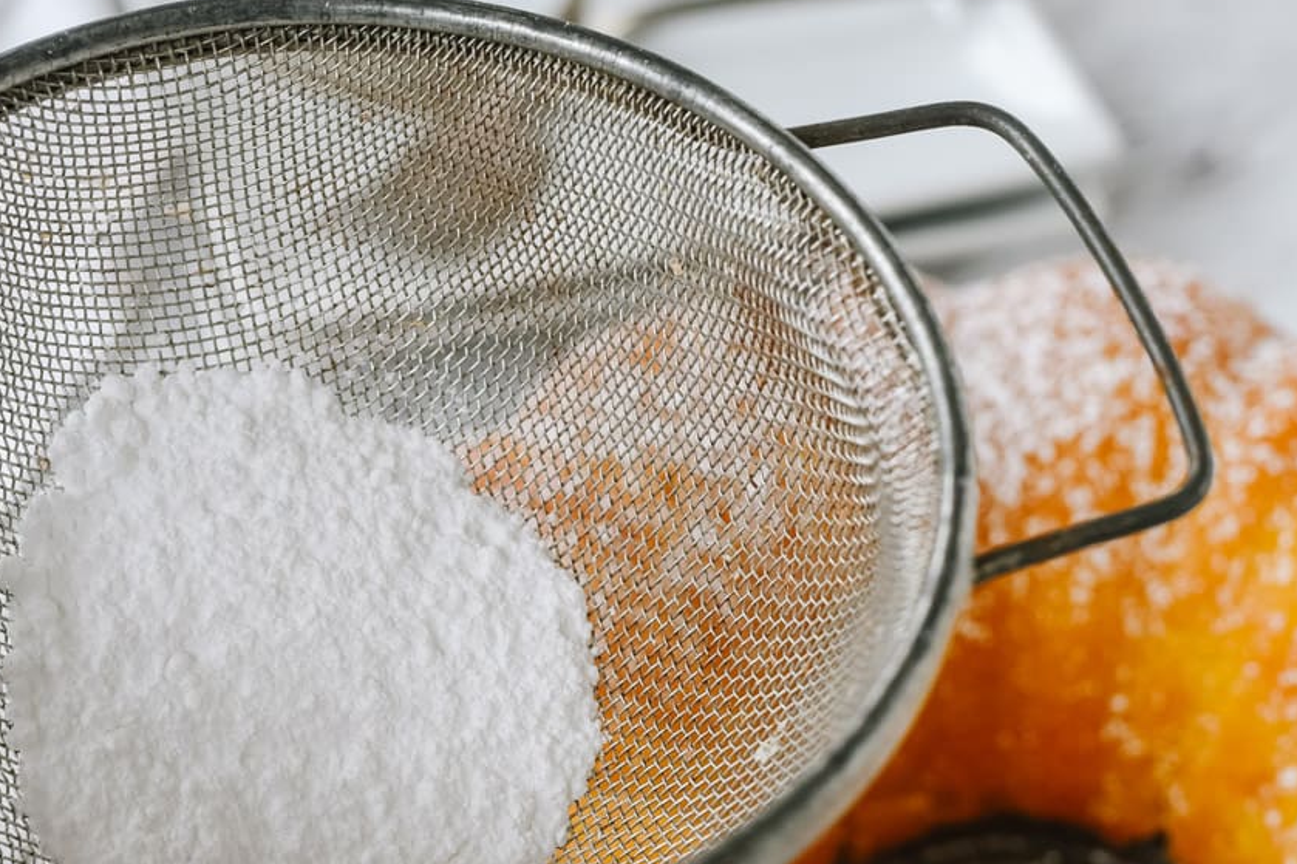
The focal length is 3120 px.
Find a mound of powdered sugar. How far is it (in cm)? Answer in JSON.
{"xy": [288, 673], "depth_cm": 40.3}
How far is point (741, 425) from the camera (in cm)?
43.0
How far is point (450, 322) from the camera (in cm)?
44.3
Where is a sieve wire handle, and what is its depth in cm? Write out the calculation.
Pixel: (1113, 278)
Endpoints: (951, 101), (1160, 524)
Span in the image = √((1160 − 951)² + (524 − 101)²) = 472 px
Real span ≈ 6.0 cm
Depth = focal length × real span ÷ span in the image = 3120 × 6.0 ÷ 472 = 39.7 cm
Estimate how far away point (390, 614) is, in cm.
40.9
